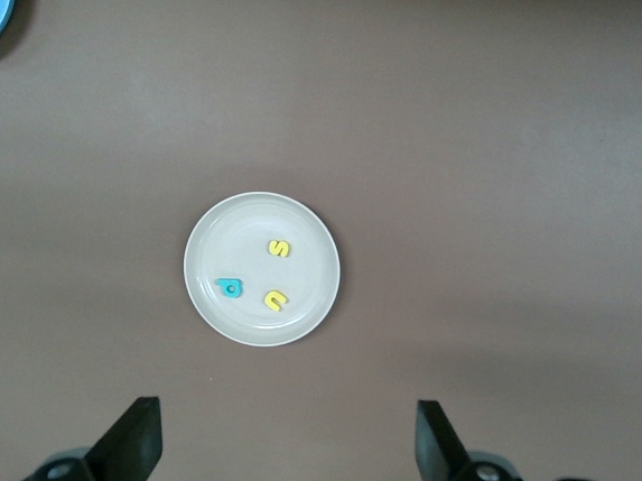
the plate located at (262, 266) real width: 19.8 cm
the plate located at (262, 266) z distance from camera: 56.3 cm
